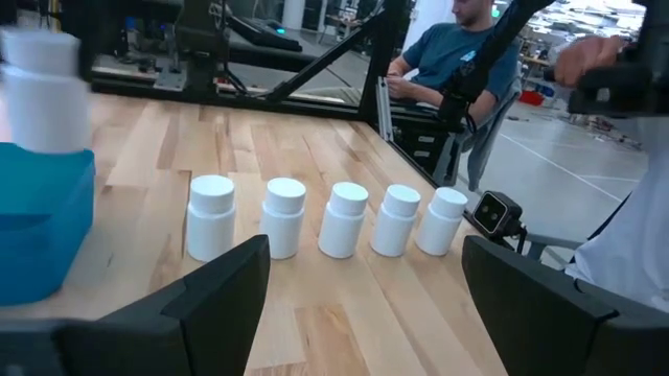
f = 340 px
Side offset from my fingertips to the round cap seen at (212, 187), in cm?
12cm left
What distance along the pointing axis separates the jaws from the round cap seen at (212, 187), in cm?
17cm
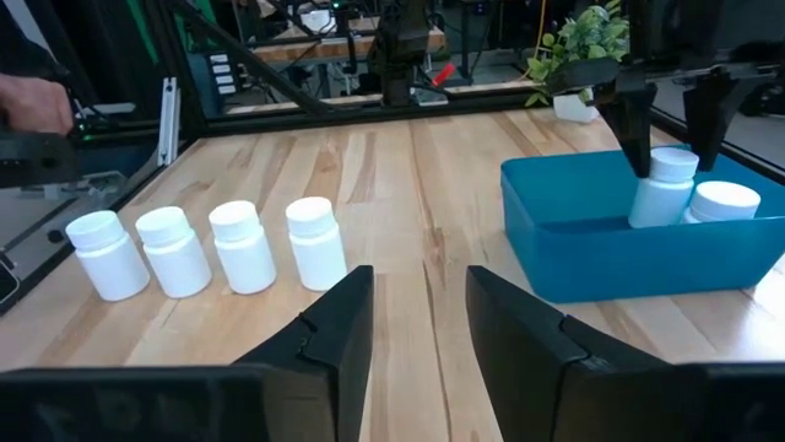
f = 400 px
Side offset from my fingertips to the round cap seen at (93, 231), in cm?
25cm left
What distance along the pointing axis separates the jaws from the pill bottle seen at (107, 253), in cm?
20cm
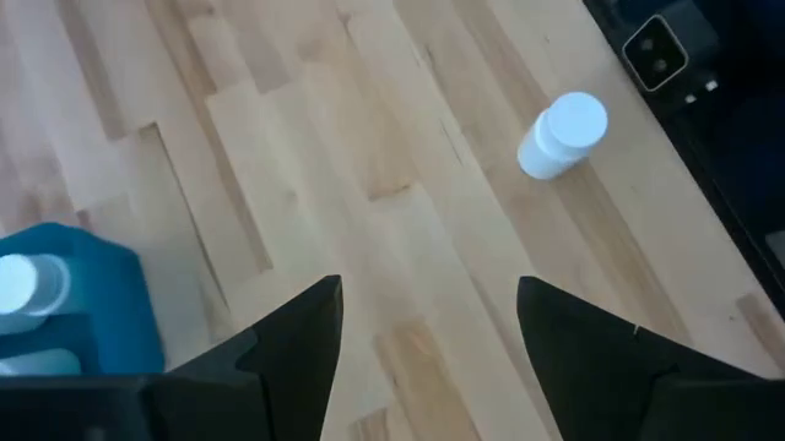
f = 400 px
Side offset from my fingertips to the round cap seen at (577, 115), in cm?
11cm right
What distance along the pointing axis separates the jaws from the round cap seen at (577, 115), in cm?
17cm
